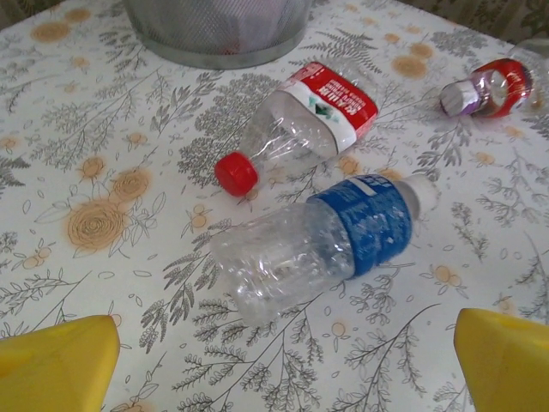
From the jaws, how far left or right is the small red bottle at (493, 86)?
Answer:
201mm to the right
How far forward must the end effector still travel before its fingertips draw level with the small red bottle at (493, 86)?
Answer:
260mm
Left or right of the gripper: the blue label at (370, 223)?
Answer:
Right
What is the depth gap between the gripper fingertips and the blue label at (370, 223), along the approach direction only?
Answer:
103mm
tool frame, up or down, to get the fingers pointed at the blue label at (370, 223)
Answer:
Down
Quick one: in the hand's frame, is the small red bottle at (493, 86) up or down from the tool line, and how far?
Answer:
38mm up
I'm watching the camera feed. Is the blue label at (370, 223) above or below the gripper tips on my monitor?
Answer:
Above
